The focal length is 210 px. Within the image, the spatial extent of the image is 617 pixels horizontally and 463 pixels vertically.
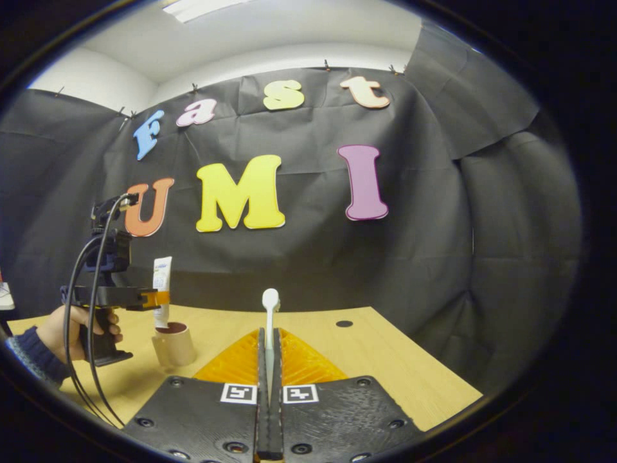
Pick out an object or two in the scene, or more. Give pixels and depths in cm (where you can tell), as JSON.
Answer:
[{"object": "toothpaste tube", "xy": [162, 272]}, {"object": "cup", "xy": [174, 344], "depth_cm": 27.9}, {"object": "white toothbrush", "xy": [270, 308]}]

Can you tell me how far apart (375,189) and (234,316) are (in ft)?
2.28

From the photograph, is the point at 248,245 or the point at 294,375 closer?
the point at 294,375

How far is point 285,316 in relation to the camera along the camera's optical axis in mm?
657

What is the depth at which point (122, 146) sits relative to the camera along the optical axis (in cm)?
79.1

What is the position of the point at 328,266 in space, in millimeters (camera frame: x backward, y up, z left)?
(-682, -132, -68)

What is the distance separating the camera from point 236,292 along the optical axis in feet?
2.32

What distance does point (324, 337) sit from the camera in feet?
1.59

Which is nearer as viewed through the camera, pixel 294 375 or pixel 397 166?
pixel 294 375

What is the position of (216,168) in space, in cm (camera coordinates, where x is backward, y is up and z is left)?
(-73.8, 29.2, 35.9)

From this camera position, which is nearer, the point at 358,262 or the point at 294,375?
the point at 294,375

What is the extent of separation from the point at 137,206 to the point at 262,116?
77.8 centimetres

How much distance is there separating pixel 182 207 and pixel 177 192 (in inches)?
3.45

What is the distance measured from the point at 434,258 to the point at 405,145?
472 mm

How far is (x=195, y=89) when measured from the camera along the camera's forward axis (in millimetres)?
794

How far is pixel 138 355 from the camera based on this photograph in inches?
10.26

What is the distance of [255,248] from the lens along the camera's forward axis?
701 mm

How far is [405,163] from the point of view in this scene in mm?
660
